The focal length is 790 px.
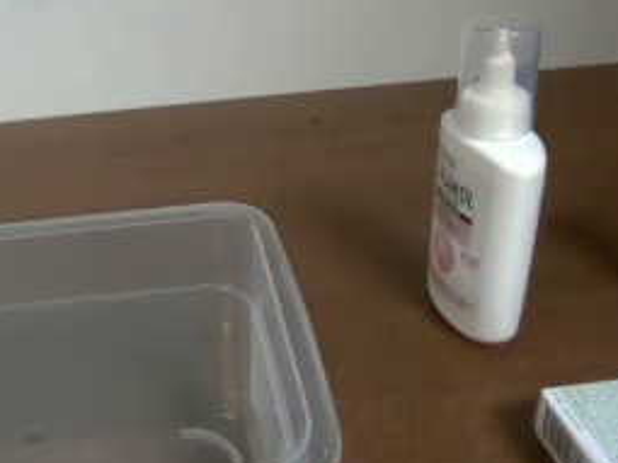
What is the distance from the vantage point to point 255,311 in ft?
0.89

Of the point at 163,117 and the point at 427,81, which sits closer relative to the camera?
the point at 163,117

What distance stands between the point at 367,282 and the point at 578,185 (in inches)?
6.40

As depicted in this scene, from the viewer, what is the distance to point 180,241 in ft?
0.92

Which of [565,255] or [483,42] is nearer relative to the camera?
[483,42]

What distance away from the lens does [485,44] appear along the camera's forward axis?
13.01 inches

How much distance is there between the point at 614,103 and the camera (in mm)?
602

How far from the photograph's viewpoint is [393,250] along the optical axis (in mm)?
442

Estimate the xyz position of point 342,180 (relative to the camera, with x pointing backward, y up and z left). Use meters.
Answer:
(-0.509, 0.033, -0.020)

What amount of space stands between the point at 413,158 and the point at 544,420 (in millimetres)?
249

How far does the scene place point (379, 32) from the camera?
0.61m

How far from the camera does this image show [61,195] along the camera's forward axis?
0.50 metres

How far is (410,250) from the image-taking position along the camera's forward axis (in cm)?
44.2

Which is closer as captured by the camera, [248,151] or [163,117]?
[248,151]

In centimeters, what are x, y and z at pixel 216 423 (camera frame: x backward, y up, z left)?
(-33.2, -8.0, 3.9)

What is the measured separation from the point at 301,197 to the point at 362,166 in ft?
0.18

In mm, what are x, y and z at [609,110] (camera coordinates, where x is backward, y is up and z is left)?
(-590, 86, -209)

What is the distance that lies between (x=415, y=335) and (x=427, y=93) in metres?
0.29

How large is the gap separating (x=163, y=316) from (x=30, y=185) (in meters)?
0.26

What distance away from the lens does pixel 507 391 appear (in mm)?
353

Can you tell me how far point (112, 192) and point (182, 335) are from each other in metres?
0.23

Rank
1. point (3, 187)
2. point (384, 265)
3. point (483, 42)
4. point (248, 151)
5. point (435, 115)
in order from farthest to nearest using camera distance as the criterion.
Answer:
1. point (435, 115)
2. point (248, 151)
3. point (3, 187)
4. point (384, 265)
5. point (483, 42)

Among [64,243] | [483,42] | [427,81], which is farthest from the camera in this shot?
[427,81]
